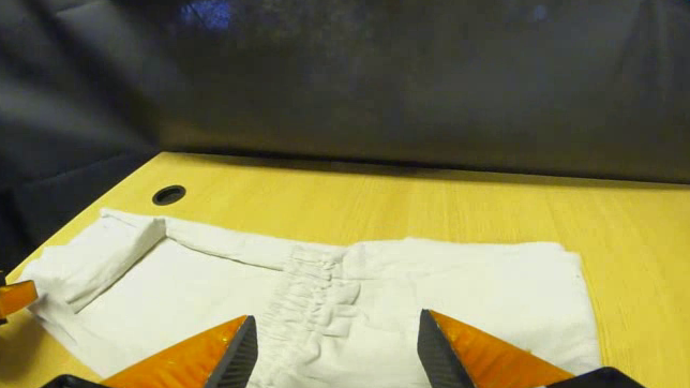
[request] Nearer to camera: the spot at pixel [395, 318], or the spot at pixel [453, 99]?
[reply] the spot at pixel [395, 318]
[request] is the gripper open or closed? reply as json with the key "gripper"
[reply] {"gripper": "open"}
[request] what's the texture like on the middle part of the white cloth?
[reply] gathered and wrinkled
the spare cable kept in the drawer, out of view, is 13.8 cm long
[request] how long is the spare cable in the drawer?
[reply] 13.8 cm
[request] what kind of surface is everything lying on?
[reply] a light wood-look tabletop
